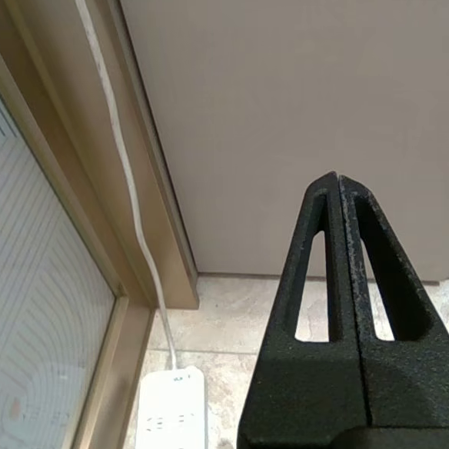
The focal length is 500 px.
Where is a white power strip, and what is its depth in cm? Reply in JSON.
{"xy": [169, 444], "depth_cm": 67.8}
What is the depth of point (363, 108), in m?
0.555
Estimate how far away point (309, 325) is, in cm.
82.2
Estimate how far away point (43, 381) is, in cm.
54.9
